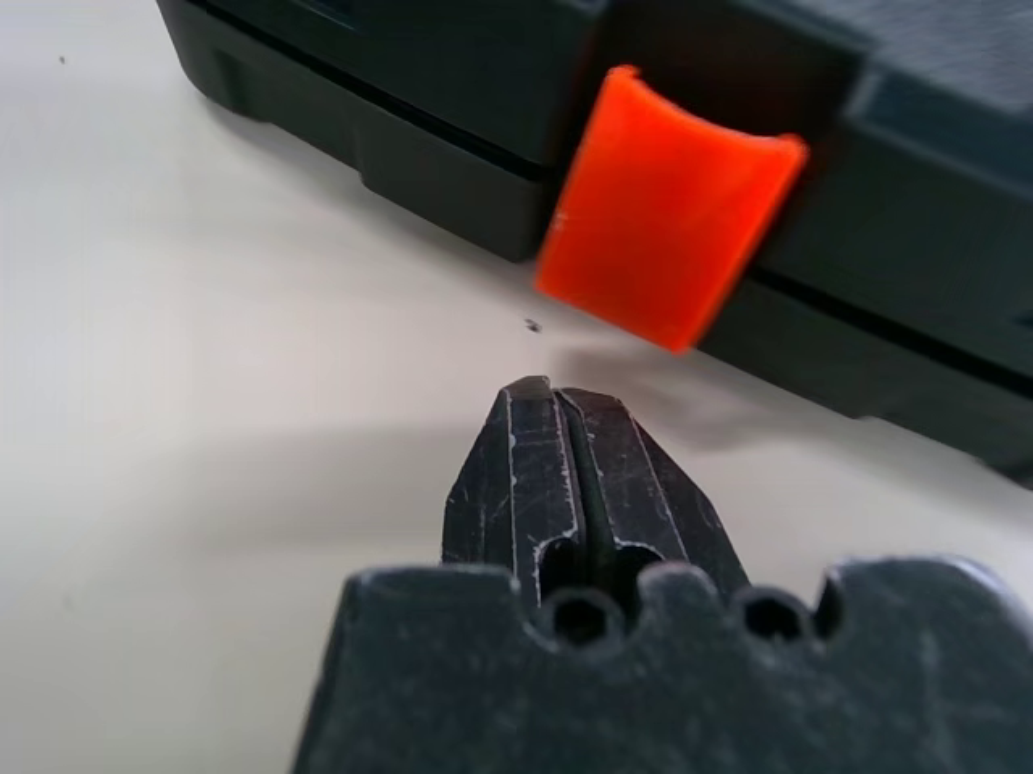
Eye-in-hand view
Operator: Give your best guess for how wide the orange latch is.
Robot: The true width of the orange latch is 3.0 cm.
